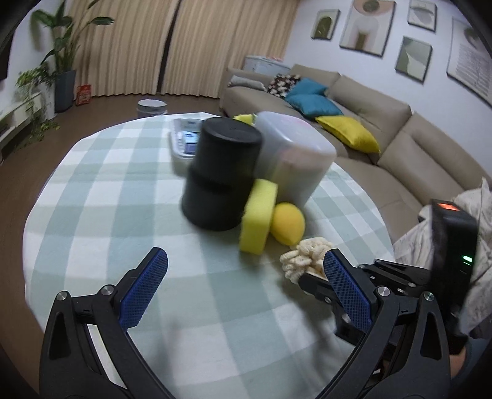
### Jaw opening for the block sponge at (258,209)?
1.0 inches

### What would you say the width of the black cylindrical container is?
2.8 inches

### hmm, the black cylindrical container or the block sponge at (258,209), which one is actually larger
the black cylindrical container

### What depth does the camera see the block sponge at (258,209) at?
7.0 inches

